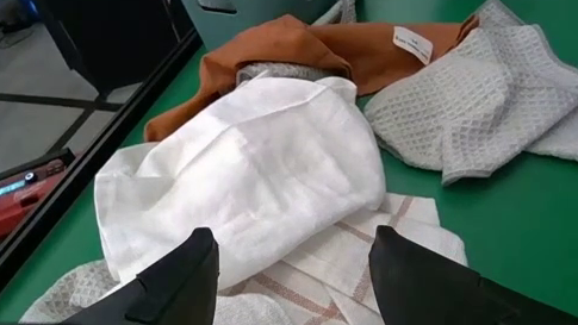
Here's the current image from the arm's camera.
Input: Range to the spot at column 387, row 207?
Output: ~31.6 centimeters
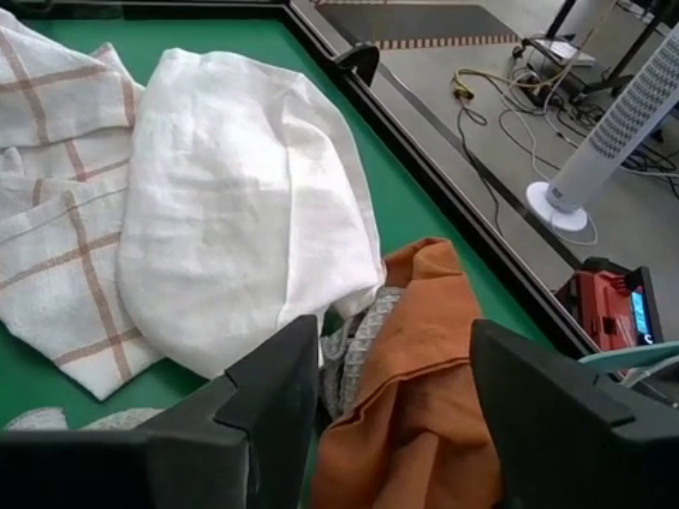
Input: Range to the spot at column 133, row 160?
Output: ~30.7 centimeters
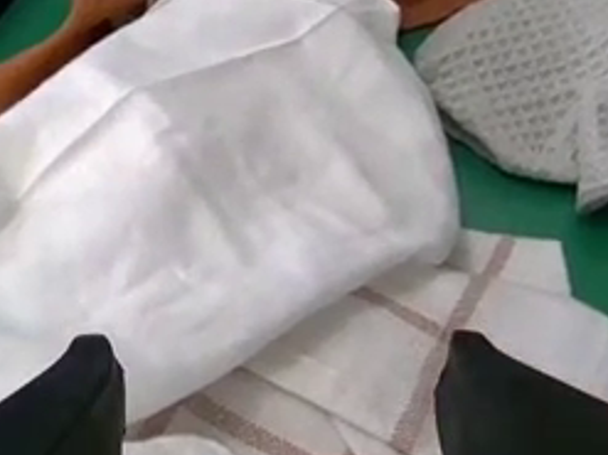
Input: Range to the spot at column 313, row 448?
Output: ~23.0 centimeters
